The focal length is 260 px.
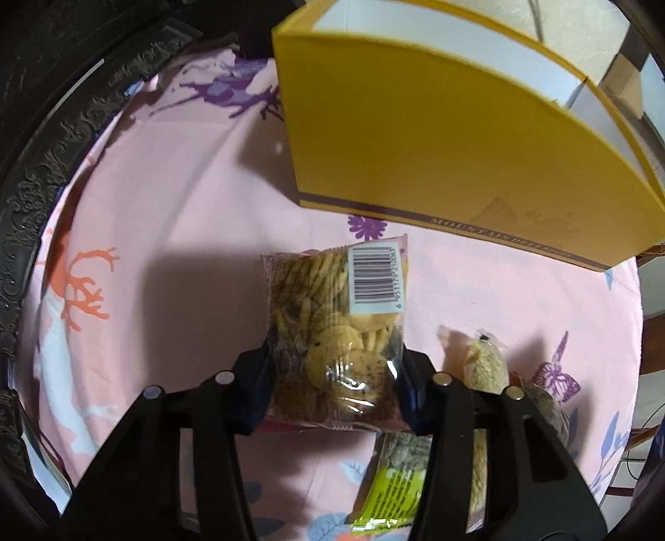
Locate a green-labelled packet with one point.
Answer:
(395, 483)

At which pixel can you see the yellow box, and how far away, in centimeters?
[437,137], 9.4 centimeters

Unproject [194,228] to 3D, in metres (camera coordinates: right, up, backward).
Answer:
(-0.101, 0.027, -0.167)

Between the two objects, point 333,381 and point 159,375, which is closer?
point 333,381

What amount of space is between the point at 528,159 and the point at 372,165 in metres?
0.08

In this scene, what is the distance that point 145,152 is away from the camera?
20.0cm

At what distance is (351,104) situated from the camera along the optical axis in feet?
0.29

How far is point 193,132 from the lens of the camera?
0.675ft

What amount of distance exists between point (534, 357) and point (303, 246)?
189mm

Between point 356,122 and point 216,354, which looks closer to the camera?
point 356,122

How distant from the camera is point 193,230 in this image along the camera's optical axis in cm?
16.7

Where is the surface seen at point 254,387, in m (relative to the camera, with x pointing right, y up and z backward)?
(-0.025, -0.039, -0.073)

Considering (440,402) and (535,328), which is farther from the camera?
(535,328)

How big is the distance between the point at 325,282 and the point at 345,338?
24 mm

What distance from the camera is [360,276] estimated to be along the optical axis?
0.10 metres

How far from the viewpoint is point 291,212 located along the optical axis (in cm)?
17.2

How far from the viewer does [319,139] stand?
0.366 feet

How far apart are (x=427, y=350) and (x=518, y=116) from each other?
0.13 metres

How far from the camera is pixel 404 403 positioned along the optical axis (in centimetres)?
7.6
